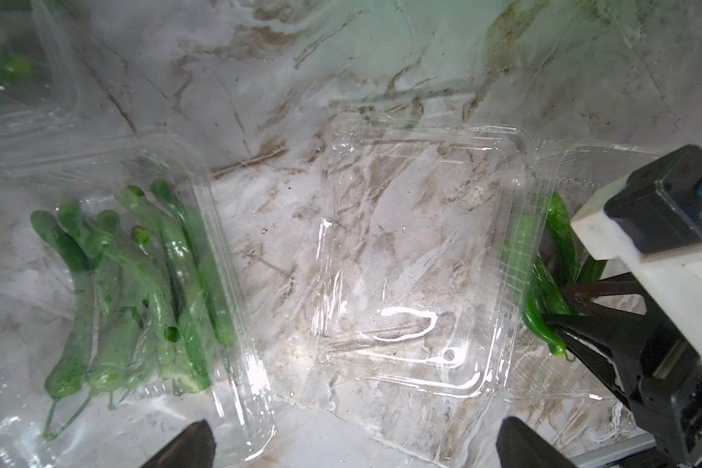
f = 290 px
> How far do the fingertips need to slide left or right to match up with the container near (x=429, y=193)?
Roughly 2.1 in to the right for the container near (x=429, y=193).
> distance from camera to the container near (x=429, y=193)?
Looks like 8.6 in.
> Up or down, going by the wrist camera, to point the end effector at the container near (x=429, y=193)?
Should be up.
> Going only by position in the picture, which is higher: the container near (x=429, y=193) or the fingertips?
In the picture, the container near (x=429, y=193) appears higher than the fingertips.
